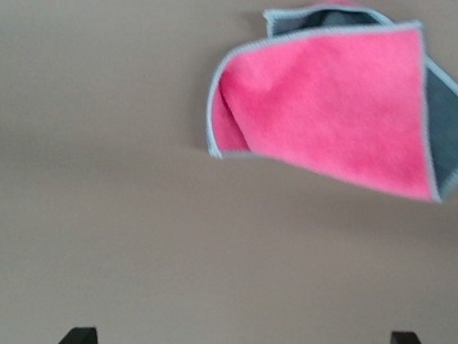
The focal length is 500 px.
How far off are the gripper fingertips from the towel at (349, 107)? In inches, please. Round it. 10 in
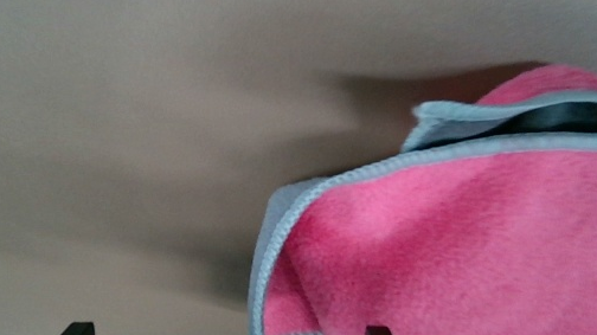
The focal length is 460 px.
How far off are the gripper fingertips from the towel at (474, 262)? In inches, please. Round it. 4 in
